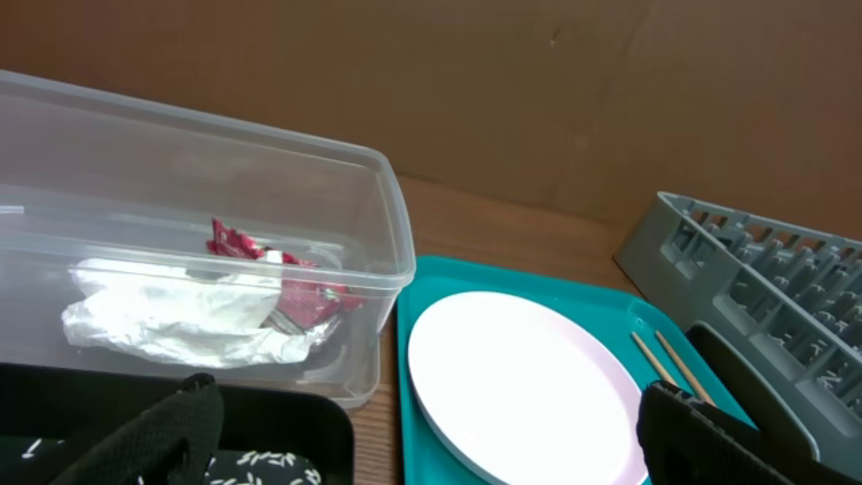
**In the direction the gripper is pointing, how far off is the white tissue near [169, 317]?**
The white tissue near [169, 317] is 13.2 cm ahead.

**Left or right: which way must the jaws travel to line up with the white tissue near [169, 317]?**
Left.

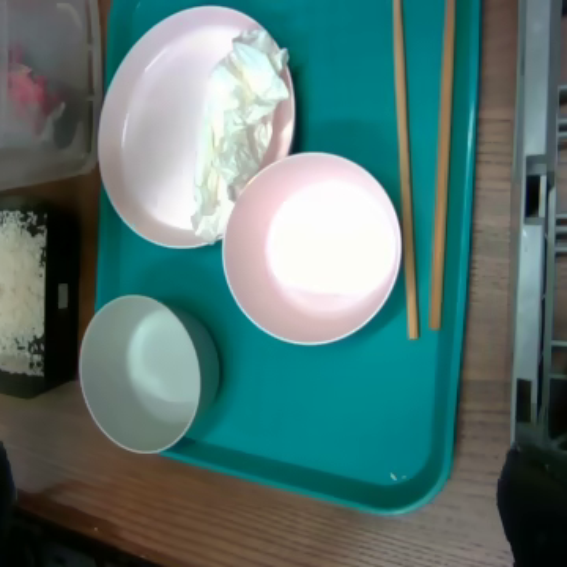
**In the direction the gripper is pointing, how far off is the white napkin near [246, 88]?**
The white napkin near [246, 88] is 30.6 cm ahead.

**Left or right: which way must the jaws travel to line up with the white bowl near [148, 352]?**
Left.

